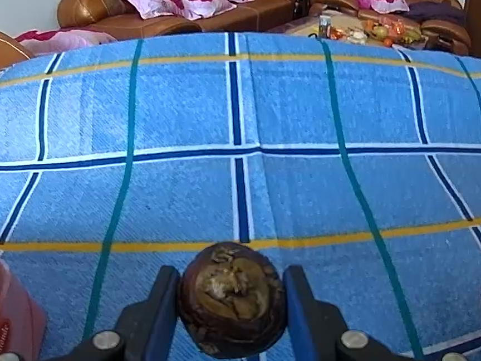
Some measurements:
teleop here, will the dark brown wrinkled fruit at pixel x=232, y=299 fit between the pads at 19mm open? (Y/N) N
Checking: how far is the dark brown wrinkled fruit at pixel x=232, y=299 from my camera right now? 101mm
